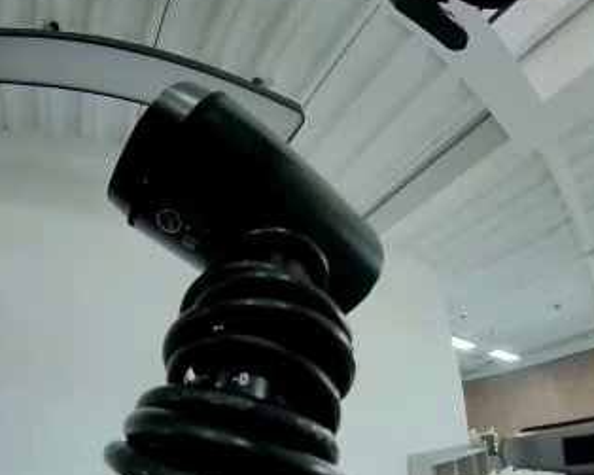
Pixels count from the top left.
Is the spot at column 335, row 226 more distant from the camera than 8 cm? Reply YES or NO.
YES

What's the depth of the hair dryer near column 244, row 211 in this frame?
about 12.2 cm

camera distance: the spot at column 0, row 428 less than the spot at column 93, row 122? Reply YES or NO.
YES

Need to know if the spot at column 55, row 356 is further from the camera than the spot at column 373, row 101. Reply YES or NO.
NO

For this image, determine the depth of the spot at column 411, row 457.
about 126.7 cm

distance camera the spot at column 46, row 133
about 112.5 cm

